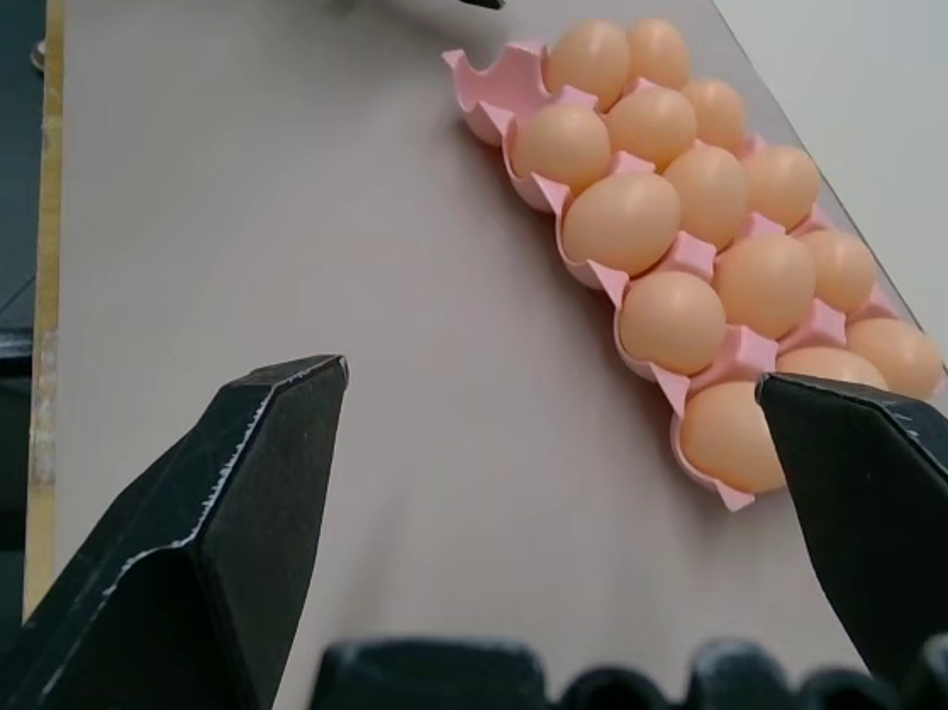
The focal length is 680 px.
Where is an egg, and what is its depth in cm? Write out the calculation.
Position in the image: (621, 226)
Edges: (569, 207), (677, 233)
Apparent size = sqrt((677 - 569)^2 + (233 - 207)^2) = 111 px
True size ≈ 4.2 cm
Depth = focal length * true size / apparent size = 680 * 4.2 / 111 = 25.7 cm
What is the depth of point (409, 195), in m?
0.283
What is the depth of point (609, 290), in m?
0.246
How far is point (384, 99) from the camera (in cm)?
31.0
